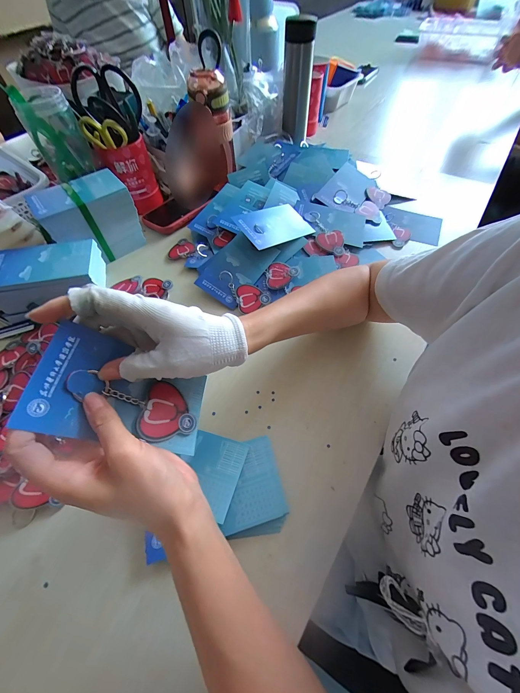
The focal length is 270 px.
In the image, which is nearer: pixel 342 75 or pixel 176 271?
pixel 176 271

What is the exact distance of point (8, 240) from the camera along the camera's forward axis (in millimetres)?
412

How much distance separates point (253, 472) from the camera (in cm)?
29.1

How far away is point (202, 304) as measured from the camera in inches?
16.89

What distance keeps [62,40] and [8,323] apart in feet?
2.228

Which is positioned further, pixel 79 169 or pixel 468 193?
pixel 468 193

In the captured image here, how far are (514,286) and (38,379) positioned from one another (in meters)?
0.341

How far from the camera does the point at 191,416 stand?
25.4cm

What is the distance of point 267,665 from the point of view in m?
0.185

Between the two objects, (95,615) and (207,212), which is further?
(207,212)

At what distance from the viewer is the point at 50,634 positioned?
236 mm

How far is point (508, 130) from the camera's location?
885 millimetres

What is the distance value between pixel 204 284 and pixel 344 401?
27.7cm

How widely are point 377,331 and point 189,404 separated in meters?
0.282

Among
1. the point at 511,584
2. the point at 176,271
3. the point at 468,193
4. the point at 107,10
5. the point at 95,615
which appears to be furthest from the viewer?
the point at 107,10

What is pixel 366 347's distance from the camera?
0.384m

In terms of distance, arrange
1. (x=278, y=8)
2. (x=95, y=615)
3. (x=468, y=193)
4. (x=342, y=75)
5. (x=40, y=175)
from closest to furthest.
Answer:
(x=95, y=615) → (x=40, y=175) → (x=468, y=193) → (x=342, y=75) → (x=278, y=8)

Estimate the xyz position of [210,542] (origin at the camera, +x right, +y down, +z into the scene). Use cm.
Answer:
(-3.5, 13.9, 19.0)

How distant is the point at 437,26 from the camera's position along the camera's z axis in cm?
145.4

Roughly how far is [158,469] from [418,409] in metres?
0.238

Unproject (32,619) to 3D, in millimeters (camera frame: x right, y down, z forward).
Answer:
(-205, 246, 242)

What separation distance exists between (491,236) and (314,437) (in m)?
0.253

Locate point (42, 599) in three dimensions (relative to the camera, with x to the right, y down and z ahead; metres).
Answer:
(-0.201, 0.234, 0.249)
